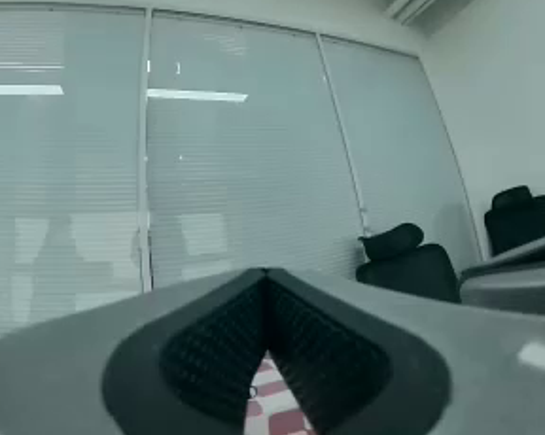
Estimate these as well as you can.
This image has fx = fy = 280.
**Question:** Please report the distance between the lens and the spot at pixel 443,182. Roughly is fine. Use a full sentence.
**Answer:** The spot at pixel 443,182 has a depth from the camera of 180 cm.

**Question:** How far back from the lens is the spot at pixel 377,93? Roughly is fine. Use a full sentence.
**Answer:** The distance between the lens and the spot at pixel 377,93 is 168 cm.

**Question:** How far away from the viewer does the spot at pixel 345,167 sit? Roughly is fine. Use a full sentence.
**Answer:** From the viewpoint of this photo, the spot at pixel 345,167 is 151 cm away.

